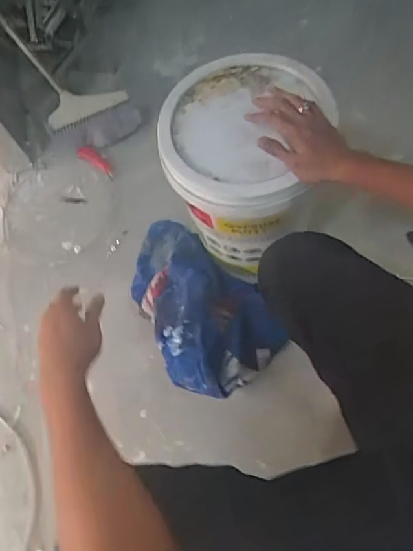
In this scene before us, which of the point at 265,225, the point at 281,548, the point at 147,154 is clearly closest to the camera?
the point at 281,548

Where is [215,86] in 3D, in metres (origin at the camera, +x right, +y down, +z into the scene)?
(0.015, -0.320, 0.736)

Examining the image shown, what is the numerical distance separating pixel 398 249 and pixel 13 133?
1.00 metres

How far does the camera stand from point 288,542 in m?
0.49

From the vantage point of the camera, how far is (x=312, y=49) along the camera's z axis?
110.6 centimetres

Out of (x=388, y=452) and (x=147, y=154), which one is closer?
(x=388, y=452)

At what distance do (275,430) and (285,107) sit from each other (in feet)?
2.02

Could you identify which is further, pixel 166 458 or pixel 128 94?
pixel 128 94

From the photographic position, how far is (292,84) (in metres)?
0.70

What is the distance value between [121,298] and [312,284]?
0.52 meters

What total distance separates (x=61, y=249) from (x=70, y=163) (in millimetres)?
240

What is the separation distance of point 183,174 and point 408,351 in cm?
41.2

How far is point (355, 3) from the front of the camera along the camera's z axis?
1065 mm

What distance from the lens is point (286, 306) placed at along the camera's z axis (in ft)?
2.24

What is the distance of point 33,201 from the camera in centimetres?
107.8

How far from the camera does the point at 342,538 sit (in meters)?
0.49

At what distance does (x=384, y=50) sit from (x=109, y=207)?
835 millimetres

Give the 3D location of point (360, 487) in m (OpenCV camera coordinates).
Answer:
(0.183, 0.252, 0.515)

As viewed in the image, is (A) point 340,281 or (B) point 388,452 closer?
(B) point 388,452

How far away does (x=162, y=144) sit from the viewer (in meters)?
0.70

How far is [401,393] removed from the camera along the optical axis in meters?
0.57

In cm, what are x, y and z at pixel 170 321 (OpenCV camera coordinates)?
(-7.3, 9.3, 88.0)

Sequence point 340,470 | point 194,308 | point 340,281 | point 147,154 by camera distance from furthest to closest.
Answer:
point 147,154
point 194,308
point 340,281
point 340,470
